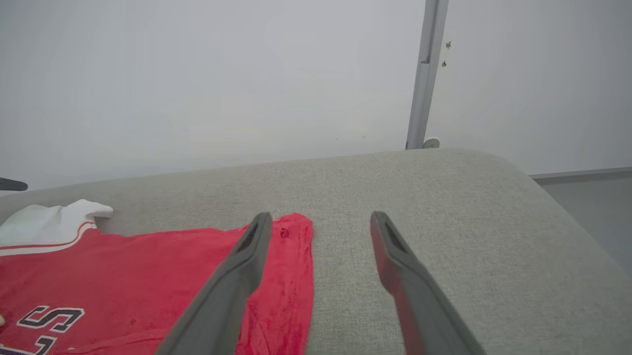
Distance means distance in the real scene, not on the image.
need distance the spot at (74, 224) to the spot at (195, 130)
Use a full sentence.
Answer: The segment joining the spot at (74, 224) and the spot at (195, 130) has a length of 0.296 metres.
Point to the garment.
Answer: (148, 266)
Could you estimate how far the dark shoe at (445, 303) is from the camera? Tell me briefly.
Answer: The camera can't see the dark shoe from here.
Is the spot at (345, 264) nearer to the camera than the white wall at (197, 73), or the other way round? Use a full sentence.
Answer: Between the white wall at (197, 73) and the spot at (345, 264), the one more in the foreground is the spot at (345, 264).
